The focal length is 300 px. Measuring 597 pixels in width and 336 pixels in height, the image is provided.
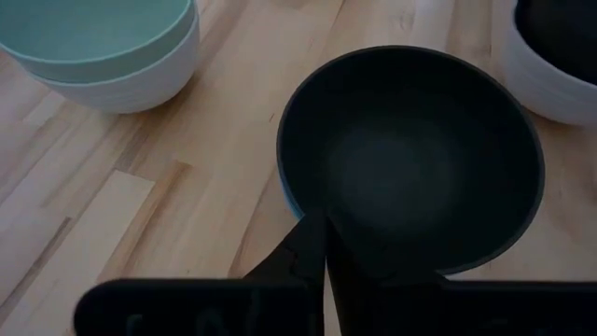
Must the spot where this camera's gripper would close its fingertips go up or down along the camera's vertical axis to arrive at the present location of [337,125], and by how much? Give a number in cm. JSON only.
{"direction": "up", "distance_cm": 5.3}

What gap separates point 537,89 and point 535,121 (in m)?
0.066

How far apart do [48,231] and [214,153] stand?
0.479 feet

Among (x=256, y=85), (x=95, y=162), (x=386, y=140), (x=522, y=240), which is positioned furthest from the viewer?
(x=256, y=85)

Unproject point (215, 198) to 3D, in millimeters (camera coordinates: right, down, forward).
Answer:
(-74, 23, 260)

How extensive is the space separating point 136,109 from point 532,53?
337mm

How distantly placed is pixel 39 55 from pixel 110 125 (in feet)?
0.247

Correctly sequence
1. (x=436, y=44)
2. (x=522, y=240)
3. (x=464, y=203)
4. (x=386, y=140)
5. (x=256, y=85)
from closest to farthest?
(x=464, y=203), (x=386, y=140), (x=522, y=240), (x=256, y=85), (x=436, y=44)

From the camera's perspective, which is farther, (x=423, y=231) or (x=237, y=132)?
(x=237, y=132)

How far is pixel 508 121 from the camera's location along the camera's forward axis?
186 mm

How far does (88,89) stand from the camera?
8.86 inches

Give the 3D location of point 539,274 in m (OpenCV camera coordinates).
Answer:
(0.186, 0.081, 0.233)

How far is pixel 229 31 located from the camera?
0.362m

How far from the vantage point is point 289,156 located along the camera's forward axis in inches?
7.52

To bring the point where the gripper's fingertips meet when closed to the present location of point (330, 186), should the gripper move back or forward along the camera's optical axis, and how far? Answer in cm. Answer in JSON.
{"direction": "forward", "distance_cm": 10.1}

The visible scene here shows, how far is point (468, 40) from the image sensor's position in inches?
14.19

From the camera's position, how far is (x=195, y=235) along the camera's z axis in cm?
24.4

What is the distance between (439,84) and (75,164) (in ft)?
1.033

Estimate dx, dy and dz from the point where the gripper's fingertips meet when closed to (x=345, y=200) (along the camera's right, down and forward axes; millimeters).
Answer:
(21, 1, 98)

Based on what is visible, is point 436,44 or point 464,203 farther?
point 436,44

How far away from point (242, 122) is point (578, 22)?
0.295m

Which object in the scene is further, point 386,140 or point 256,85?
point 256,85

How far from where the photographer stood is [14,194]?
25.9cm

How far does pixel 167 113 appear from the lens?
30.2cm

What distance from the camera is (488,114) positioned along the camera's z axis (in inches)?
7.72

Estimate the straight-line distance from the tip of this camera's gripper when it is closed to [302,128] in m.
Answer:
0.108

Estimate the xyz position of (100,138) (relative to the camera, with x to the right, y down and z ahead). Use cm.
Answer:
(-19.2, -3.2, 28.7)
